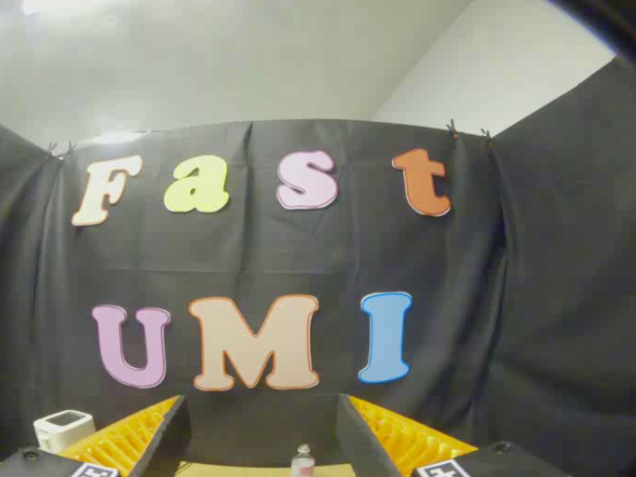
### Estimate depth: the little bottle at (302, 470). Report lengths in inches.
~21.4 inches

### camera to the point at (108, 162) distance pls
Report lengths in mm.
~944 millimetres

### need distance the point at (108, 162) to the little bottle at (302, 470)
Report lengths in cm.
~136.3 centimetres

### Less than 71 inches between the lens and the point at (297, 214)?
yes

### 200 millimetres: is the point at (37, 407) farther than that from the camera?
yes

